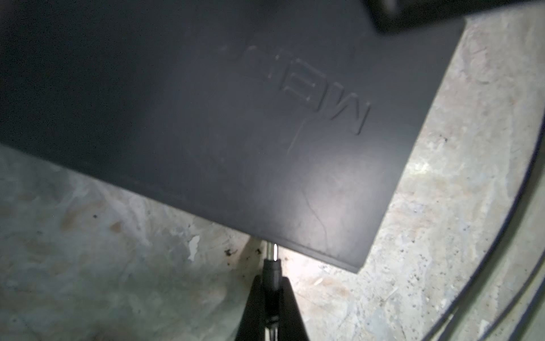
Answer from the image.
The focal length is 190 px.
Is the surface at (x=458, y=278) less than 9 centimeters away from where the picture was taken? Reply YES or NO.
NO

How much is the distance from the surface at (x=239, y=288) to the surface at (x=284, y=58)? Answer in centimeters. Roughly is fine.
about 10 centimeters

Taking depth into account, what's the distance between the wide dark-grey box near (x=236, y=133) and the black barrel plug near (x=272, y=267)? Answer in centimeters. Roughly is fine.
about 5 centimeters

